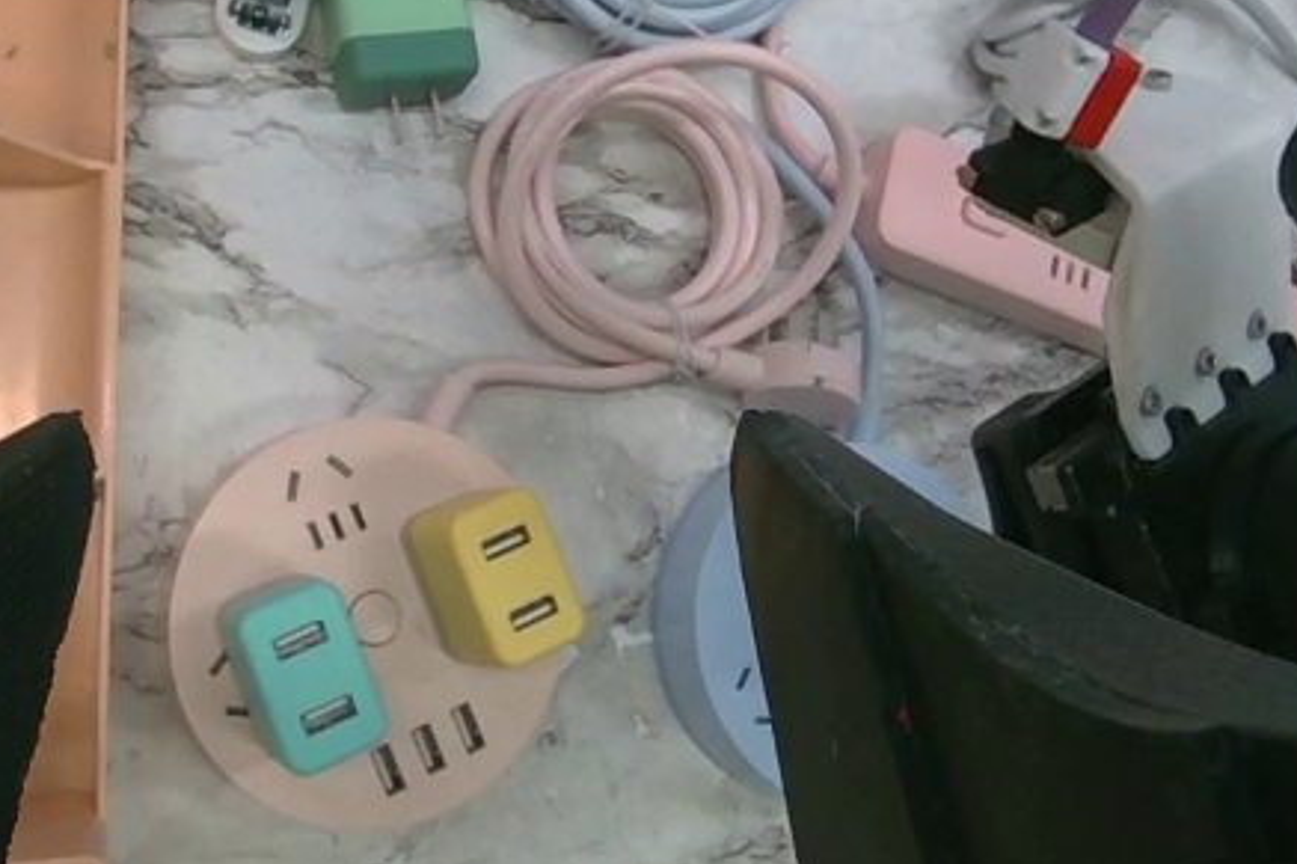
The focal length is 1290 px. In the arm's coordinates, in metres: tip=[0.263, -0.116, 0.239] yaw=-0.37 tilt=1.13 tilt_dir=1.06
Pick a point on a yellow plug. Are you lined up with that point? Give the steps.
Yellow plug: pixel (497, 577)
Where the gripper would land if it went straight down: (223, 525)
Offset right in the picture: about 0.060 m
Offset up in the picture: about -0.014 m
Picture right, in the arm's axes = (cos(yaw), sin(yaw)) = (cos(-0.37), sin(-0.37)) = (0.932, -0.362)
Picture up, in the arm's axes = (-sin(yaw), cos(yaw)) = (0.362, 0.932)
Move = offset right * picture right + offset up * picture up = 0.060 * (0.932, -0.362) + (-0.014) * (0.362, 0.932) = (0.051, -0.035) m
Target = tip + move = (0.263, -0.116) + (0.051, -0.035) = (0.314, -0.151) m
Length of the move = sqrt(0.051^2 + (-0.035)^2) = 0.062 m
Lined up (within 0.02 m)? 0.062 >= 0.02, so no
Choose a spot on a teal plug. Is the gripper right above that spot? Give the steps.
Teal plug: pixel (292, 666)
Where the gripper would land if it went straight down: (223, 525)
Offset right in the picture: about 0.012 m
Offset up in the picture: about -0.033 m
Picture right, in the arm's axes = (cos(yaw), sin(yaw)) = (cos(-0.37), sin(-0.37)) = (0.932, -0.362)
Picture up, in the arm's axes = (-sin(yaw), cos(yaw)) = (0.362, 0.932)
Move = offset right * picture right + offset up * picture up = 0.012 * (0.932, -0.362) + (-0.033) * (0.362, 0.932) = (-0.001, -0.035) m
Target = tip + move = (0.263, -0.116) + (-0.001, -0.035) = (0.262, -0.151) m
Length of the move = sqrt((-0.001)^2 + (-0.035)^2) = 0.035 m
Lined up (within 0.02 m)? 0.035 >= 0.02, so no
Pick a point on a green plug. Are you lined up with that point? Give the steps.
Green plug: pixel (402, 31)
Where the gripper would land if it went straight down: (223, 525)
Offset right in the picture: about 0.046 m
Offset up in the picture: about 0.144 m
Picture right, in the arm's axes = (cos(yaw), sin(yaw)) = (cos(-0.37), sin(-0.37)) = (0.932, -0.362)
Picture up, in the arm's axes = (-sin(yaw), cos(yaw)) = (0.362, 0.932)
Move = offset right * picture right + offset up * picture up = 0.046 * (0.932, -0.362) + 0.144 * (0.362, 0.932) = (0.095, 0.118) m
Target = tip + move = (0.263, -0.116) + (0.095, 0.118) = (0.358, 0.002) m
Length of the move = sqrt(0.095^2 + 0.118^2) = 0.151 m
Lined up (within 0.02 m)? 0.151 >= 0.02, so no
